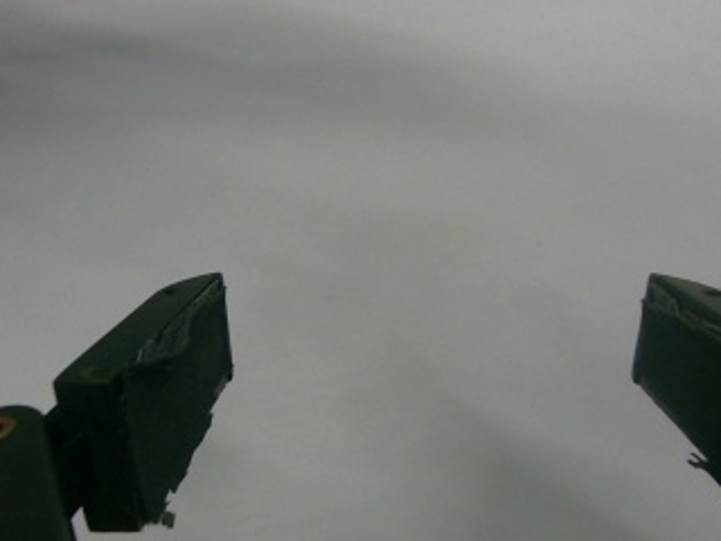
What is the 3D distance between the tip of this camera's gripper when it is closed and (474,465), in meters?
0.05

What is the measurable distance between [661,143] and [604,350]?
10.6 centimetres

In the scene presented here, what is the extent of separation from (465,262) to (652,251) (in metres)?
0.07

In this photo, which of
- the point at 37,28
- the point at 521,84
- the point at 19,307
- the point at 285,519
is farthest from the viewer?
the point at 37,28

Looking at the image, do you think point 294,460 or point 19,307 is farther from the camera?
point 19,307

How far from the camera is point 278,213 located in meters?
0.17

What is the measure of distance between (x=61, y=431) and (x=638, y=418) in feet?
0.43

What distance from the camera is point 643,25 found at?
0.803 feet

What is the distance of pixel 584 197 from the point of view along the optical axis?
174 mm

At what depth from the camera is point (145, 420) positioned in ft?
0.23

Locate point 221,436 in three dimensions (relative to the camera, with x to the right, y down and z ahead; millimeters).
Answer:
(-35, 42, 128)

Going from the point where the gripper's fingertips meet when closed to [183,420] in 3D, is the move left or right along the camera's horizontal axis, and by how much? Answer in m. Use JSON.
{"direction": "left", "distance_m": 0.043}

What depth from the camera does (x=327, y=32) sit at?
23.9 cm

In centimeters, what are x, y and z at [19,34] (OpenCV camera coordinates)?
(-16.1, -11.1, 24.0)

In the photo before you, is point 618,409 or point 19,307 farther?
point 19,307

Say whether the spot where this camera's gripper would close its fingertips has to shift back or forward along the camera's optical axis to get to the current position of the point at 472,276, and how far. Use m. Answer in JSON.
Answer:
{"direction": "forward", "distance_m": 0.043}

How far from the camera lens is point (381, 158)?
18.6 centimetres

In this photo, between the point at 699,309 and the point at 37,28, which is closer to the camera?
the point at 699,309

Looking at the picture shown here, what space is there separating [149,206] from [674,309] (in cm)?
16.0

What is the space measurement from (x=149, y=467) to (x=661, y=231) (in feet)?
0.56

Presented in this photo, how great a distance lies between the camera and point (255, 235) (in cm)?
16.6

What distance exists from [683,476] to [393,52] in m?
0.20

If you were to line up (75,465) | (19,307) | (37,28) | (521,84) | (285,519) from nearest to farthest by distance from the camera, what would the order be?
1. (75,465)
2. (285,519)
3. (19,307)
4. (521,84)
5. (37,28)

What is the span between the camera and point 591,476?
11.9 centimetres

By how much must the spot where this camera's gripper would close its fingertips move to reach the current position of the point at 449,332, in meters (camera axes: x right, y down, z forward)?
(0.011, 0.012, 0.032)

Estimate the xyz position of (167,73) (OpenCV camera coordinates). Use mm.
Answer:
(-85, -87, 220)

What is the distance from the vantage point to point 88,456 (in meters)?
0.07
